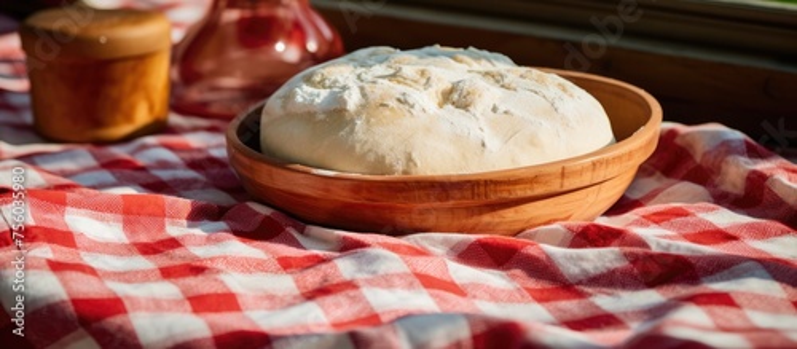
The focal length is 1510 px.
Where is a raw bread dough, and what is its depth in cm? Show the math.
Pixel: (429, 113)
Edge pixels: (263, 113), (604, 113)
Apparent span = 604 − 263 = 341 px
Actual span ≈ 21.6 cm
Distance = focal length × actual span / apparent span = 1510 × 21.6 / 341 = 95.6 cm
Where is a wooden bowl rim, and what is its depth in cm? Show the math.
Pixel: (472, 176)
Edge pixels: (236, 150), (657, 131)
Apparent span = √((657 − 236)² + (150 − 131)²) = 421 px
Actual span ≈ 27.2 cm
Distance = focal length × actual span / apparent span = 1510 × 27.2 / 421 = 97.6 cm
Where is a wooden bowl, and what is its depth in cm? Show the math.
Pixel: (459, 190)
Edge pixels: (249, 193), (654, 149)
Apparent span = √((654 − 249)² + (193 − 149)²) = 407 px
Actual span ≈ 25.3 cm
Distance = focal length × actual span / apparent span = 1510 × 25.3 / 407 = 93.9 cm
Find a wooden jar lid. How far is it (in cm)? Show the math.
Pixel: (94, 32)
Edge pixels: (19, 34), (169, 32)
Apparent span = √((169 − 19)² + (34 − 32)²) = 150 px
Actual span ≈ 11.4 cm
Distance = focal length × actual span / apparent span = 1510 × 11.4 / 150 = 114.8 cm
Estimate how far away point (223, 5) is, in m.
1.286
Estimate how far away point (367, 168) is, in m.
0.925
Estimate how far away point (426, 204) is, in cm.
91.7
